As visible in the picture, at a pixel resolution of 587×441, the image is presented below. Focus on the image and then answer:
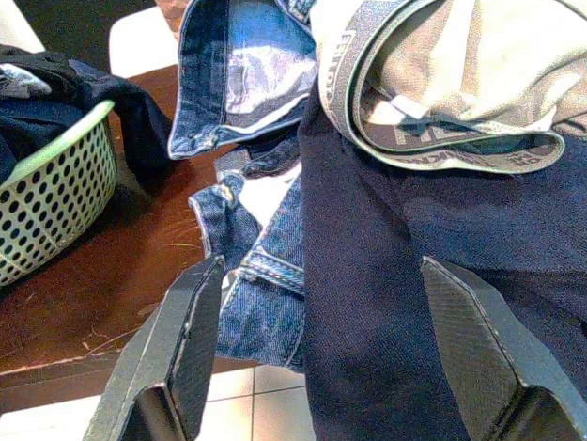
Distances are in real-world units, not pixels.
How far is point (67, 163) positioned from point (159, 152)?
101 mm

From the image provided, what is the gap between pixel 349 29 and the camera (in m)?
0.153

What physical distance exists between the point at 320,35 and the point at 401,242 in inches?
4.01

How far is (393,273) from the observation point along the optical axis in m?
0.159

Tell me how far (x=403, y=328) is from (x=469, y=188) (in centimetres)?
7.0

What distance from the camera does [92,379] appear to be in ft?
0.827

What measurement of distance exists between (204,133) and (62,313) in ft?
0.540

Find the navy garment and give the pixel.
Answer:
[397,305]

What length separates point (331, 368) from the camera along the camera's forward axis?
0.489 ft

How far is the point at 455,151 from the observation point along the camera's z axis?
0.168 metres

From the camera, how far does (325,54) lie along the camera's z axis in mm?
163

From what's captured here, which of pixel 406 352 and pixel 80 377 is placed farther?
pixel 80 377

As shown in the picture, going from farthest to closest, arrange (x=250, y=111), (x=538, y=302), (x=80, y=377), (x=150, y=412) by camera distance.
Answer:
(x=250, y=111)
(x=80, y=377)
(x=538, y=302)
(x=150, y=412)

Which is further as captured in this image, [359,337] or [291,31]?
[291,31]

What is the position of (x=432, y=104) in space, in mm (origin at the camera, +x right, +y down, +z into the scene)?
(57, -48, 156)

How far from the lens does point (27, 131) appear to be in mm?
246

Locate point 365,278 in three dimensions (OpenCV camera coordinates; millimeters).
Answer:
(30, 24, 160)

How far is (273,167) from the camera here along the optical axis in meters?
0.257
